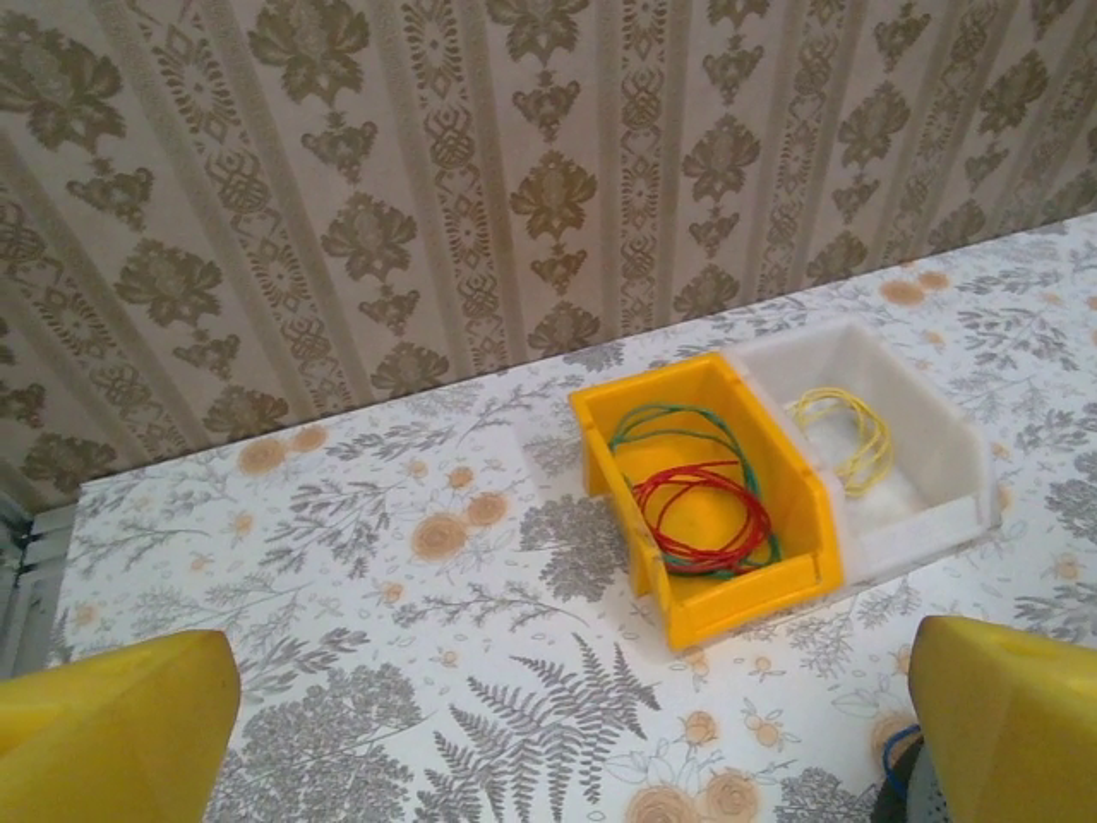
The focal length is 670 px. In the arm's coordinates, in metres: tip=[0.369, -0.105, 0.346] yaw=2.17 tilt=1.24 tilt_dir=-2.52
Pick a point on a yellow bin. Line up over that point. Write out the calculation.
Yellow bin: pixel (731, 609)
Spot straight below the gripper: below the picture
Error right in the picture: about 0.085 m
Error up in the picture: about 0.162 m
Picture right, in the arm's axes = (cos(yaw), sin(yaw)) = (cos(2.17), sin(2.17)) = (-0.564, 0.826)
Picture up, in the arm's axes = (-sin(yaw), cos(yaw)) = (-0.826, -0.564)
Move = error right * picture right + error up * picture up = 0.085 * (-0.564, 0.826) + 0.162 * (-0.826, -0.564) = (-0.182, -0.021) m
New position = tip + move = (0.369, -0.105) + (-0.182, -0.021) = (0.187, -0.126) m
Length of the move = sqrt((-0.182)^2 + (-0.021)^2) = 0.183 m
Lined up already (within 0.02 m)? 0.183 >= 0.02, so no
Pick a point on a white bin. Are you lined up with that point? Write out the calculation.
White bin: pixel (935, 515)
Spot straight below the gripper: below the picture
Error right in the picture: about 0.228 m
Error up in the picture: about 0.219 m
Picture right, in the arm's axes = (cos(yaw), sin(yaw)) = (cos(2.17), sin(2.17)) = (-0.564, 0.826)
Picture up, in the arm's axes = (-sin(yaw), cos(yaw)) = (-0.826, -0.564)
Move = error right * picture right + error up * picture up = 0.228 * (-0.564, 0.826) + 0.219 * (-0.826, -0.564) = (-0.309, 0.065) m
New position = tip + move = (0.369, -0.105) + (-0.309, 0.065) = (0.060, -0.040) m
Length of the move = sqrt((-0.309)^2 + 0.065^2) = 0.316 m
Lined up (within 0.02 m)? 0.316 >= 0.02, so no
